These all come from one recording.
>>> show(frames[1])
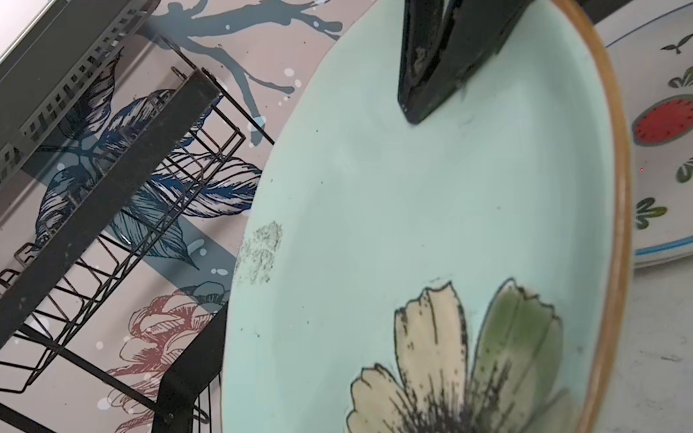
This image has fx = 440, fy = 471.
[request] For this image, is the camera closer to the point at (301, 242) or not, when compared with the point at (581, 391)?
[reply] no
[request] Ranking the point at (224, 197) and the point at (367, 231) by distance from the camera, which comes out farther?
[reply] the point at (224, 197)
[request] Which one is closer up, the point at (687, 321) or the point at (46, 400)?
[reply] the point at (687, 321)
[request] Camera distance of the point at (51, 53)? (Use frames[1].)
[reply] 39.4 centimetres
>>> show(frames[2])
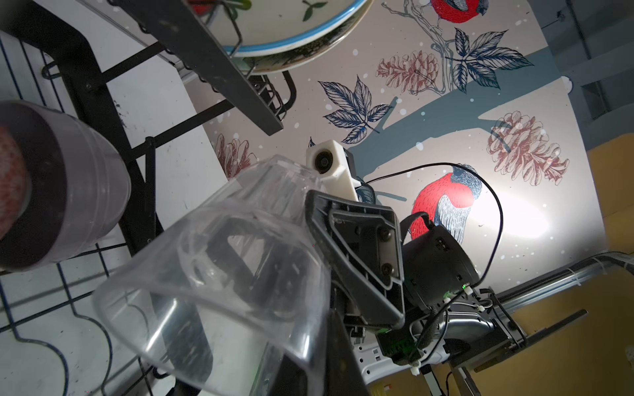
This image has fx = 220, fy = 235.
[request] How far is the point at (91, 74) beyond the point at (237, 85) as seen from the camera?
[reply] 12.9 centimetres
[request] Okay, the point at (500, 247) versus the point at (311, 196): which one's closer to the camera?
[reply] the point at (311, 196)
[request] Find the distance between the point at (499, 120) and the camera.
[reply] 62.0 centimetres
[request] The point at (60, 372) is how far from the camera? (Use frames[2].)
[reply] 18.8 centimetres
